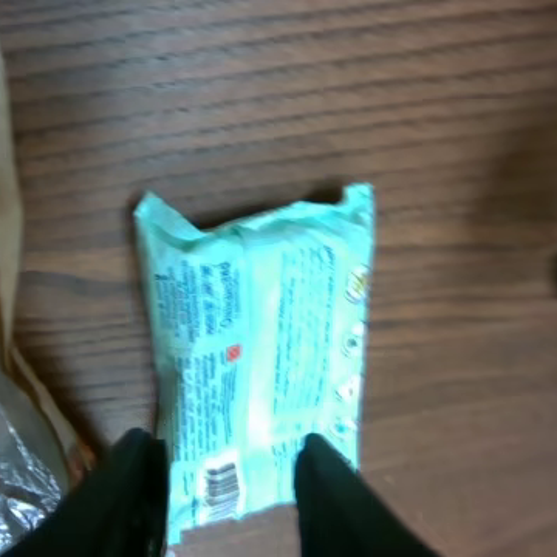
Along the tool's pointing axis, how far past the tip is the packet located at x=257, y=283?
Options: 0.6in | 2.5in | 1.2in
2.5in
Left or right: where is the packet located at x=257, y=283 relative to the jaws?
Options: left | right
right
